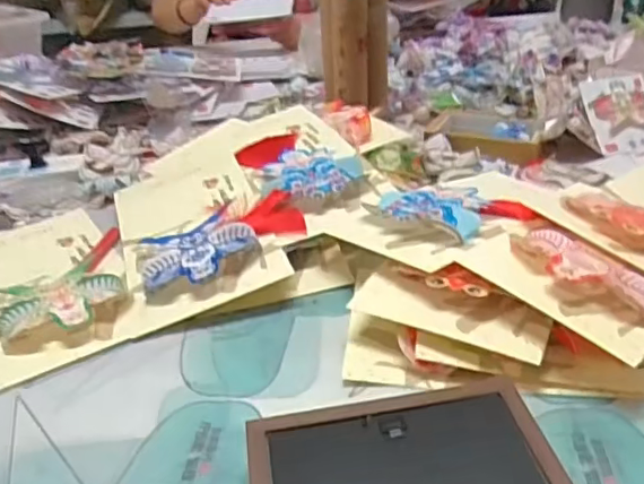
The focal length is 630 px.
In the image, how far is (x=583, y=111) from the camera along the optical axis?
1.027m

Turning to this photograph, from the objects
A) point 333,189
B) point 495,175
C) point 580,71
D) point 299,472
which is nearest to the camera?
point 299,472

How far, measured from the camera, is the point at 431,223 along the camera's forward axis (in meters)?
0.642

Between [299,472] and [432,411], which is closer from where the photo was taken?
[299,472]

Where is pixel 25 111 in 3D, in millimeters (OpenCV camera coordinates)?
(-501, -220, 1072)

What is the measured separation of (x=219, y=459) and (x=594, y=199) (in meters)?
0.472

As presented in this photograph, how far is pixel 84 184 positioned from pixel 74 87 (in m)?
0.298

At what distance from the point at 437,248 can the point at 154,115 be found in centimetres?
74.7

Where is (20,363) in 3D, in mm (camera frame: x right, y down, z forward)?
(-286, 115, 602)

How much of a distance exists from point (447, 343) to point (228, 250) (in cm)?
26.7

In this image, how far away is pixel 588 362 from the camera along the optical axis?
54.9 centimetres

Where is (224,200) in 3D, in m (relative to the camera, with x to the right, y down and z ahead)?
(-0.125, -0.053, 0.809)

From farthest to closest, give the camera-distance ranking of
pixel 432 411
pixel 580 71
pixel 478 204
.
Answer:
pixel 580 71 > pixel 478 204 > pixel 432 411

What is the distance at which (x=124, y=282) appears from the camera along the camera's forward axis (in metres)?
0.722

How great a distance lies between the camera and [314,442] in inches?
17.34

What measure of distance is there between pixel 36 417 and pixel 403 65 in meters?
1.060

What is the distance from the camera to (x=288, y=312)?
0.659 metres

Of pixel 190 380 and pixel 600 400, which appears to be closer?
pixel 600 400

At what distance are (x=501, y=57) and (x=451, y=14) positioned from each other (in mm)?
293

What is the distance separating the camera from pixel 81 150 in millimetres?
1036

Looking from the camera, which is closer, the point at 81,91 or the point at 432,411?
the point at 432,411

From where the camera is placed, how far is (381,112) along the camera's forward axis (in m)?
1.115

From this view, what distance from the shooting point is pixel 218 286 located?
26.16 inches
